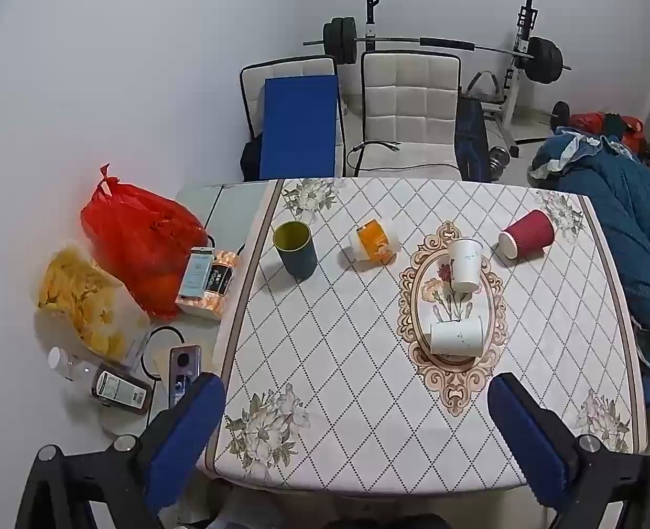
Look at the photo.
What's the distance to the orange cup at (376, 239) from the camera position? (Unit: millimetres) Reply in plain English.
From where the picture was taken, the orange cup at (376, 239) is about 599 mm away.
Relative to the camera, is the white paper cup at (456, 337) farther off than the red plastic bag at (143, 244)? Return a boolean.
false
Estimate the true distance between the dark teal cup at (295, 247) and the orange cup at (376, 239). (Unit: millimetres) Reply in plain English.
distance from the dark teal cup at (295, 247) to the orange cup at (376, 239) is roughly 155 mm
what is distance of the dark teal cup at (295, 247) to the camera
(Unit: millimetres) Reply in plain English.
Seen from the camera, the dark teal cup at (295, 247) lies at a depth of 616 mm.
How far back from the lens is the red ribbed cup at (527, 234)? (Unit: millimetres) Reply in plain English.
The red ribbed cup at (527, 234) sits 557 mm from the camera.
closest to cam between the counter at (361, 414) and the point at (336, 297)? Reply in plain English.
Of the counter at (361, 414) and the point at (336, 297), the shallower in depth is the counter at (361, 414).
